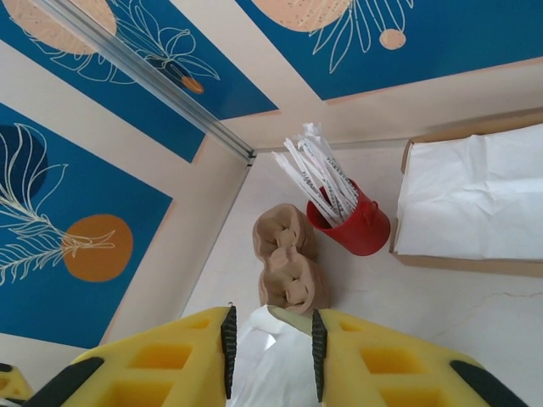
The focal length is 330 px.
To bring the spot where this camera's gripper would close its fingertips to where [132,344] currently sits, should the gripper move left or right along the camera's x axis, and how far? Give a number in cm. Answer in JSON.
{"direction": "left", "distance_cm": 3.0}

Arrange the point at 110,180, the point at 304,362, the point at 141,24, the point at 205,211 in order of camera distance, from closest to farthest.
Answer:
the point at 304,362 → the point at 141,24 → the point at 110,180 → the point at 205,211

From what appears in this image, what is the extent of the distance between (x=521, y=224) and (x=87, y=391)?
0.484 meters

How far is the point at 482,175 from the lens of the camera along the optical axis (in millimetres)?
462

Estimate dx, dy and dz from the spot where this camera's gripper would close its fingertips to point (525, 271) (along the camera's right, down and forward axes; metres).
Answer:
(0.306, 0.048, 0.303)

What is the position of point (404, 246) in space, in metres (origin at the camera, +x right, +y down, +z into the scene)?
(0.194, 0.062, 0.480)

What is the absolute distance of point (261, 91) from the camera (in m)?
0.708

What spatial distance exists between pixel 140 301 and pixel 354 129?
67.4 centimetres

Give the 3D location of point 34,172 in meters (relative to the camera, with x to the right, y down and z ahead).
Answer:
(-0.492, -0.065, 0.690)

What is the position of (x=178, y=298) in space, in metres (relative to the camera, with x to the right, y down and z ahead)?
(-0.256, 0.268, 0.934)

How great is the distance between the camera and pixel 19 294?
0.688m

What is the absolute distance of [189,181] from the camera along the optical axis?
0.929m

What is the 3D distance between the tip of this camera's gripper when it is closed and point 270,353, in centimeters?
29.6

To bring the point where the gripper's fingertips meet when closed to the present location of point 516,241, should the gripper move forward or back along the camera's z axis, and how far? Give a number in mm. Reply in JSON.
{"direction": "forward", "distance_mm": 300}

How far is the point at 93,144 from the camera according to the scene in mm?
759

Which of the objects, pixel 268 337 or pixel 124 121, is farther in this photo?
pixel 124 121

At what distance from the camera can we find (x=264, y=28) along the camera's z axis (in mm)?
535

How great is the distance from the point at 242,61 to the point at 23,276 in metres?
0.631

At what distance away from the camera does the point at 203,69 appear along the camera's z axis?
0.722 m

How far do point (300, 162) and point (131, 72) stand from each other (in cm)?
52.4

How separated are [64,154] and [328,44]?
1.952 ft

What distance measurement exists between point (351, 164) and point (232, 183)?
0.434m

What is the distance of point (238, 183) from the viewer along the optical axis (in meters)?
1.026

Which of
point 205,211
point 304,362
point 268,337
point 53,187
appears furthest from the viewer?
point 205,211

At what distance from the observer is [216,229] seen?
0.964 m

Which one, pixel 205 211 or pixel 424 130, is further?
pixel 205 211

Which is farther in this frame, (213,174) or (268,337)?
(213,174)
